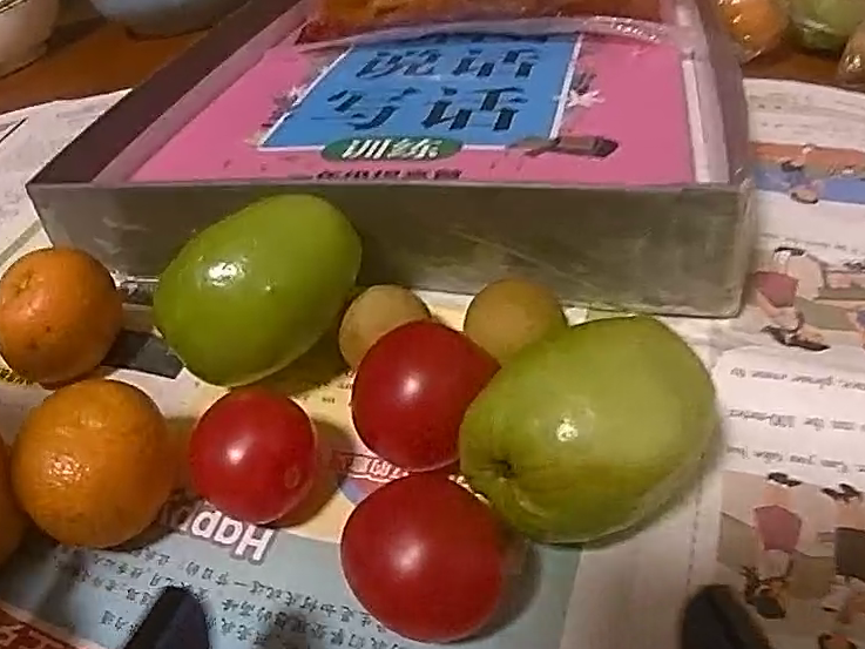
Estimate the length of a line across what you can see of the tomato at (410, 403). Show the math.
Real size ≈ 3.1 cm
Endpoints: (385, 459), (446, 327)
Apparent size = √((446 − 385)² + (459 − 327)²) = 145 px
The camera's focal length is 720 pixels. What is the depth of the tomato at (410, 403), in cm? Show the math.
Depth = focal length × real size / apparent size = 720 × 3.1 / 145 = 15.4 cm
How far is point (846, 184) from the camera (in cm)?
22.4
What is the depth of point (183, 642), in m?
0.096
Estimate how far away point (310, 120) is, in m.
0.272
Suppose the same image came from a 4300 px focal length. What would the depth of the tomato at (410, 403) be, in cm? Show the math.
Depth = focal length × real size / apparent size = 4300 × 3.1 / 145 = 91.9 cm
